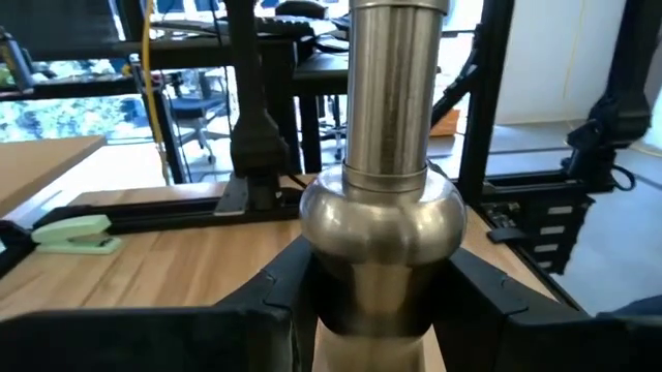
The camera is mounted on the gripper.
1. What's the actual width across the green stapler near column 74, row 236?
That'd be about 5.7 centimetres.
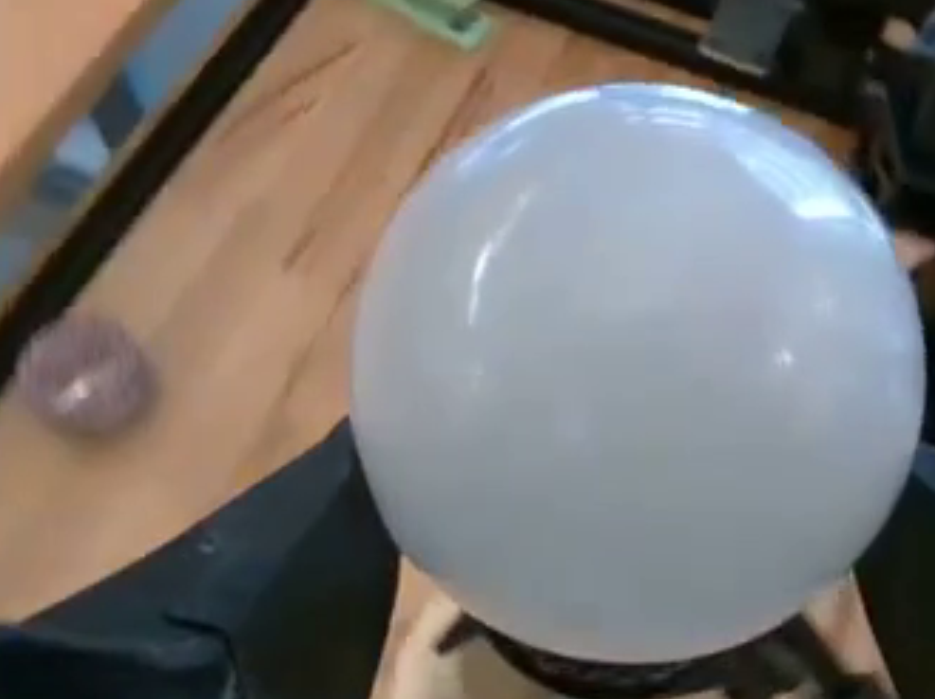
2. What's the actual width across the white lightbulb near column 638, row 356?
That'd be about 5.2 centimetres.
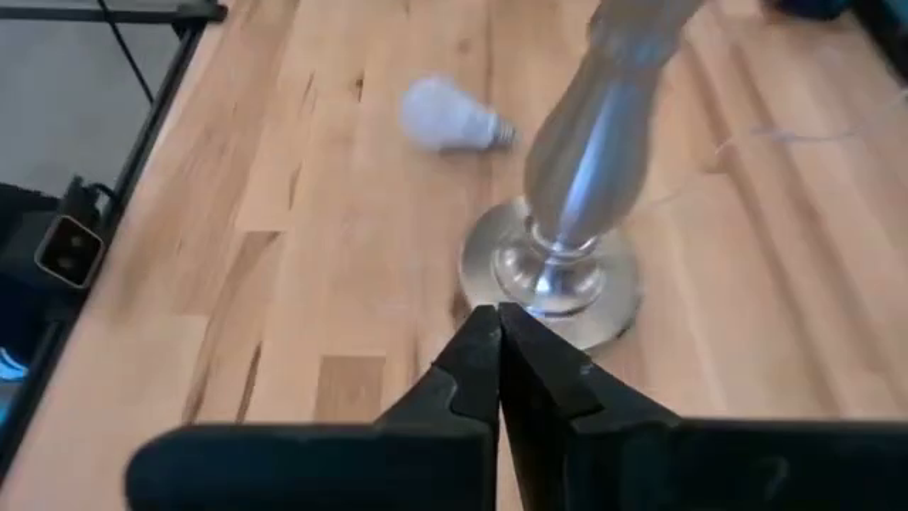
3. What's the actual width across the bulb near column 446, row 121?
That'd be about 5.5 centimetres.
